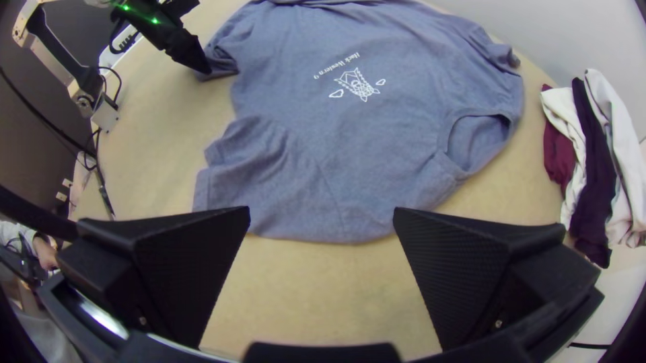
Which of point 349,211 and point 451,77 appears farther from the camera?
point 451,77

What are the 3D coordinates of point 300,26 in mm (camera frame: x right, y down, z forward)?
(-45, -248, 399)

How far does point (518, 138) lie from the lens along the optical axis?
0.847 feet

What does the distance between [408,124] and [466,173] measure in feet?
0.32

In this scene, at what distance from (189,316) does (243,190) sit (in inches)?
8.63

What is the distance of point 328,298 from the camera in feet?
0.68

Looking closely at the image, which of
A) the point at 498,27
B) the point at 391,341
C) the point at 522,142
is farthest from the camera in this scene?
the point at 498,27

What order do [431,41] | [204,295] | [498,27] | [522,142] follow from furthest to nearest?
[498,27] → [431,41] → [522,142] → [204,295]

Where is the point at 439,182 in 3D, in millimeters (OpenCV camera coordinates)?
(127, 31, 231)

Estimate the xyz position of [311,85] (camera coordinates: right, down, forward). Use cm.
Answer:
(-1.7, -10.1, 32.7)

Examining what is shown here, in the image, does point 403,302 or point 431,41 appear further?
point 431,41

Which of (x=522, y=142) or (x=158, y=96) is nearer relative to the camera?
(x=522, y=142)

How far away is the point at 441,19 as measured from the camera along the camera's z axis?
385 mm

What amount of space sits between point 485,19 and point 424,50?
329mm

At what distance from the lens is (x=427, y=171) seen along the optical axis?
24.1cm

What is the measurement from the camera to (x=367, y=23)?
1.266 ft

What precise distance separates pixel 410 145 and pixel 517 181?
170 millimetres

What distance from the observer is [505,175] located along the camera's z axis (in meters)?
0.24

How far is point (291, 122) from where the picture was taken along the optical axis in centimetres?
30.1

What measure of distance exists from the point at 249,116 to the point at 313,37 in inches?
7.66

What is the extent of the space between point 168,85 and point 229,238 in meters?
0.44

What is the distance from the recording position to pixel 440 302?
0.06m

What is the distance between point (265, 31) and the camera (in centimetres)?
40.5
